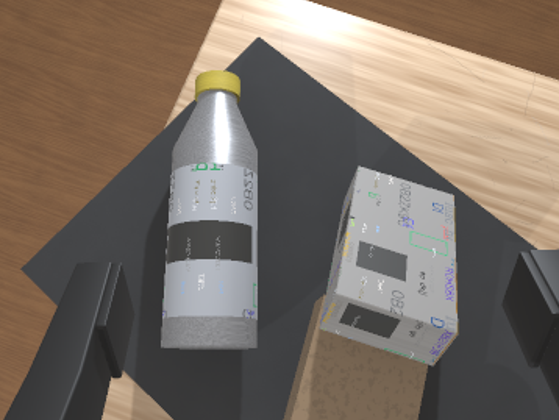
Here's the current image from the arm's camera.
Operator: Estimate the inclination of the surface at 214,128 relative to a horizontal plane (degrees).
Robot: 22
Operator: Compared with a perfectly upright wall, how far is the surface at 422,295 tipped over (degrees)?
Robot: 62
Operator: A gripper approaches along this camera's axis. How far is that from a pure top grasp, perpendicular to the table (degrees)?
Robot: 16
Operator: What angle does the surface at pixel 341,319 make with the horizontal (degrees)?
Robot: 62
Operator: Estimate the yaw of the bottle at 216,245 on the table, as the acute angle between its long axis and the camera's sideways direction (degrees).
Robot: 90
